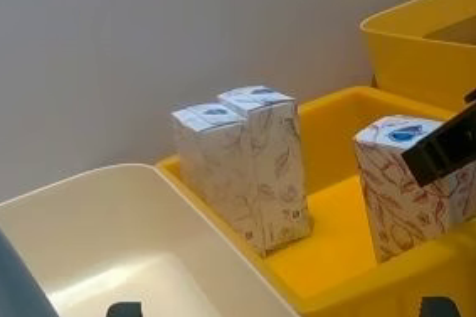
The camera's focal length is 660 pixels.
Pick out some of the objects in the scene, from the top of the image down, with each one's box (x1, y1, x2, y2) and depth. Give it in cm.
1. small patterned box: [219, 86, 311, 253]; 42.1 cm
2. small patterned box: [172, 103, 264, 253]; 40.7 cm

